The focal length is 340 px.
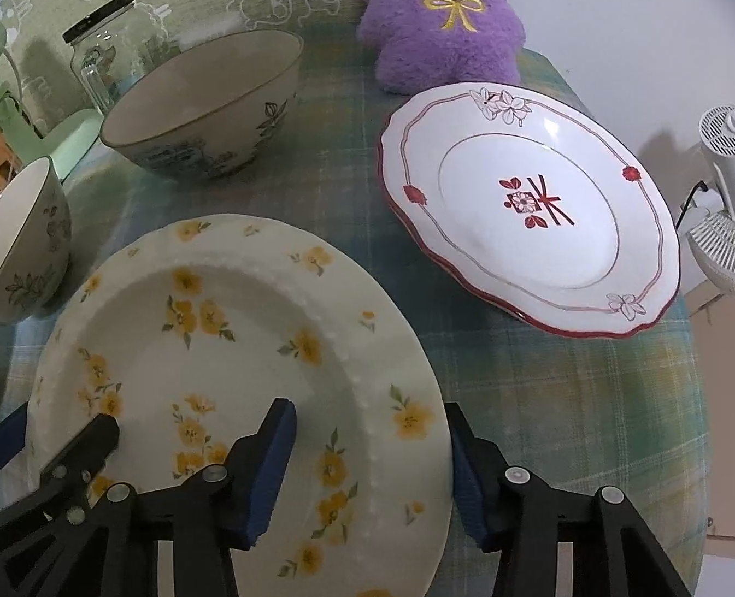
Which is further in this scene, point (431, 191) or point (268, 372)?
point (431, 191)

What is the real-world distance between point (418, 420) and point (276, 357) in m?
0.06

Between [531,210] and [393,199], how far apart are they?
0.09 metres

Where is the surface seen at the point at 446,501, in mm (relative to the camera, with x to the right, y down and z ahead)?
(23, 59, 84)

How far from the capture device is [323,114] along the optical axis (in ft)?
0.71

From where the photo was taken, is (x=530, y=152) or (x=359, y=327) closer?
(x=359, y=327)

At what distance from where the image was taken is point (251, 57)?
16.9 centimetres

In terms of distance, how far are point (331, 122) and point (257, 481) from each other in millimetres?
219

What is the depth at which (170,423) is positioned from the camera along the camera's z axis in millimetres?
125

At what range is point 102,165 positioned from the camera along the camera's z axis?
224 mm

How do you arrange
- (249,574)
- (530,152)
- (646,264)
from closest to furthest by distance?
(249,574)
(646,264)
(530,152)

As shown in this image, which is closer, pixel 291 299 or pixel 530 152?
pixel 291 299

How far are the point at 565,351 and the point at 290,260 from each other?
12.9 centimetres

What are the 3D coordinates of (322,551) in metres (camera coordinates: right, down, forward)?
(-0.015, 0.085, 0.089)

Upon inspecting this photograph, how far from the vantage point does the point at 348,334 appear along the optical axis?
0.363ft

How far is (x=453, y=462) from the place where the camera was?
0.09m

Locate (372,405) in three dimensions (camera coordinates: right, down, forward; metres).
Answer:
(0.002, 0.033, 0.100)

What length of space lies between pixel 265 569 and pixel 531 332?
6.05 inches

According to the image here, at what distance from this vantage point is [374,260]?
0.16 m

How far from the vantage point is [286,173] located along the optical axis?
191 mm

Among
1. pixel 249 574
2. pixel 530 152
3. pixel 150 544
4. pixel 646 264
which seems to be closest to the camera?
pixel 150 544

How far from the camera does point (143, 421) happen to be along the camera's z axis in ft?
0.41

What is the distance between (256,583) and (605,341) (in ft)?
0.63
